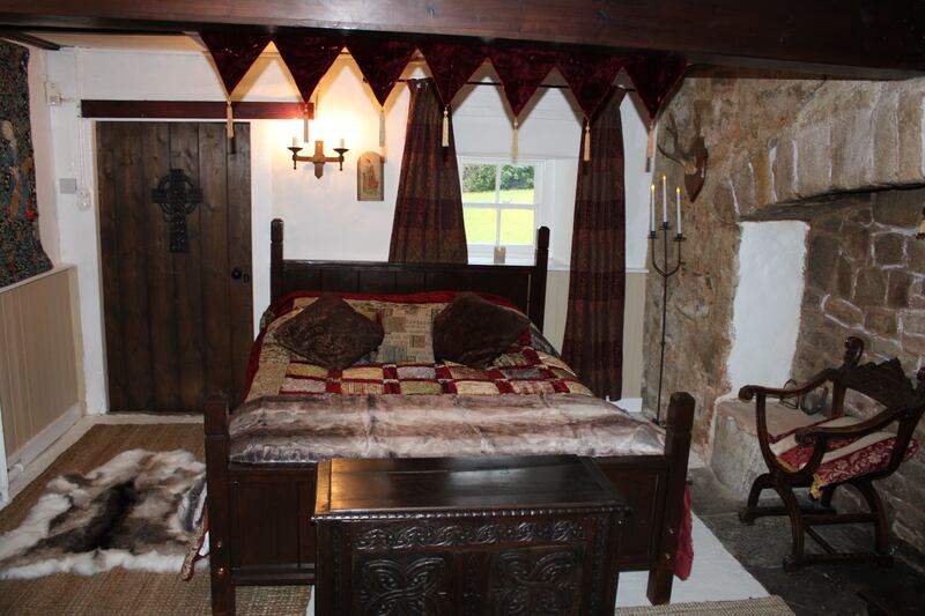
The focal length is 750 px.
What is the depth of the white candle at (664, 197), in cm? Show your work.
Edge pixels: (664, 175), (664, 227)
True size ≈ 31.5 cm
Size in the image = 227 − 175 = 52 px
Depth = focal length × true size ÷ size in the image = 750 × 31.5 ÷ 52 = 454.3 cm
